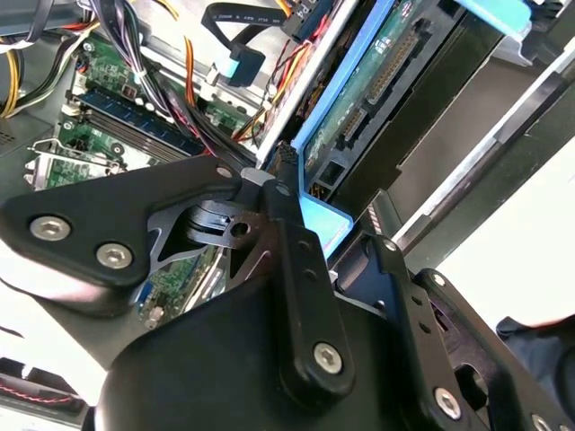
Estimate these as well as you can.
**The spot at pixel (530, 199) nearer to the lens than the spot at pixel (556, 132)? Return JSON.**
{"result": false}

**Need depth of the disk at (377, 81) from the camera. In m, please. Return JSON.**
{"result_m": 0.13}

**What's farther from the viewpoint: the spot at pixel (118, 287) or the spot at pixel (256, 225)? Return JSON.**
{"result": "spot at pixel (256, 225)"}

**Check whether the distance from the camera to the spot at pixel (432, 367) exceeds 0.2 metres. Return JSON.**
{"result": false}

